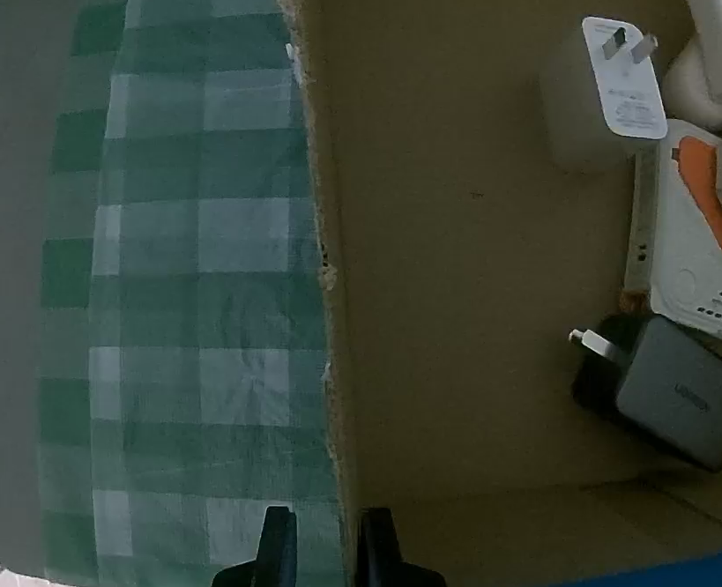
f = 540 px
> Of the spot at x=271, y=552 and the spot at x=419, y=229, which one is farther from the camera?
The spot at x=419, y=229
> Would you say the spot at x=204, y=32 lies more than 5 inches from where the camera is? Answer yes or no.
Yes
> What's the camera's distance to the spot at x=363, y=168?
~8 inches
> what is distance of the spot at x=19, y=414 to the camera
~8 inches
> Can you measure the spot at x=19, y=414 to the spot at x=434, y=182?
~8 inches
